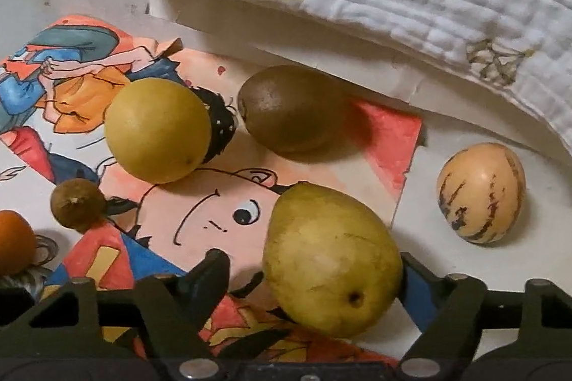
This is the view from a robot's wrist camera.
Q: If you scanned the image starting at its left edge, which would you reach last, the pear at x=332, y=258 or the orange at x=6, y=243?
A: The pear
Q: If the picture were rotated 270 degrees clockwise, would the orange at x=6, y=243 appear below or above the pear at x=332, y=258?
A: Below
